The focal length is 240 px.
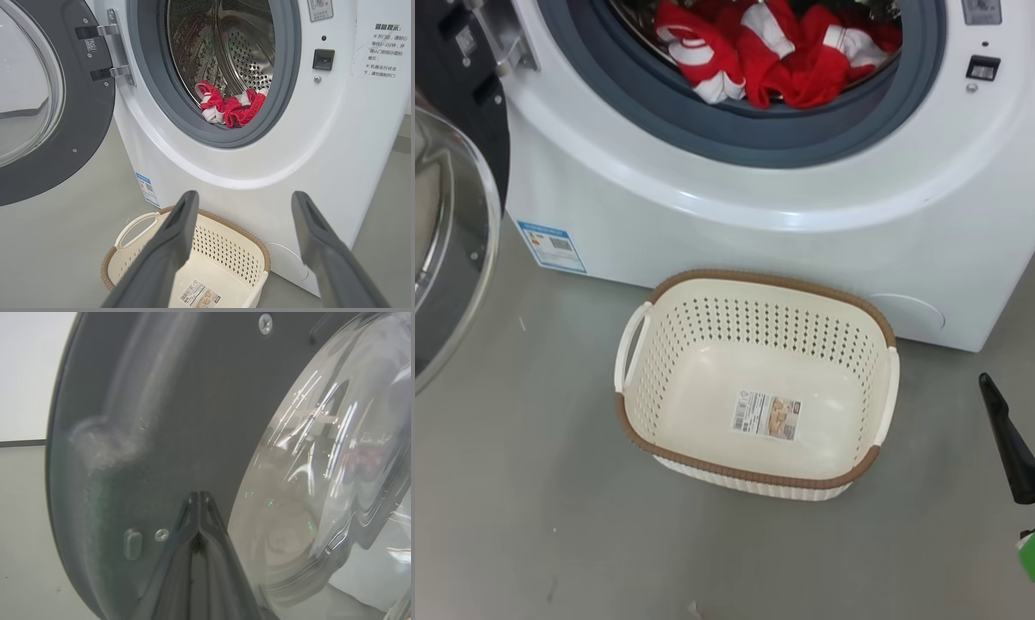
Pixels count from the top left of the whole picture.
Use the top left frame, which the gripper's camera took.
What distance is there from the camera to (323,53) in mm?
269

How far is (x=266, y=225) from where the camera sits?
1.445ft

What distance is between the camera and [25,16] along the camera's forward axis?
1.368 ft

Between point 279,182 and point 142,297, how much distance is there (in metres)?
0.338

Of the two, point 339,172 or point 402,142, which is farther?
point 402,142

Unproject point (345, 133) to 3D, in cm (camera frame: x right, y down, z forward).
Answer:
(16.8, -2.6, 26.9)

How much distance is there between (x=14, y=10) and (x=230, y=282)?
63.9 centimetres

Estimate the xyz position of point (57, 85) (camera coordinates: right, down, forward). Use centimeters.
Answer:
(-26.5, -12.2, 47.0)

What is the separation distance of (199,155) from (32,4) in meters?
0.365

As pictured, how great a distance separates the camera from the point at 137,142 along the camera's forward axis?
630 mm

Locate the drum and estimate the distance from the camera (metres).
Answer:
(238, 45), 0.761 metres

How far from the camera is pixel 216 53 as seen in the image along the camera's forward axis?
78.6cm

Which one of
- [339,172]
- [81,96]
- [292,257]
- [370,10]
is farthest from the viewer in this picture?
[81,96]

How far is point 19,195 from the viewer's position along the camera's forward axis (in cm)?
50.1

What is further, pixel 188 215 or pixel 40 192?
pixel 40 192

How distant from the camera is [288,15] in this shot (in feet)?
0.915

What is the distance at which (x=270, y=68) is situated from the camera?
703 millimetres

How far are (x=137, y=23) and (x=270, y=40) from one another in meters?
0.368
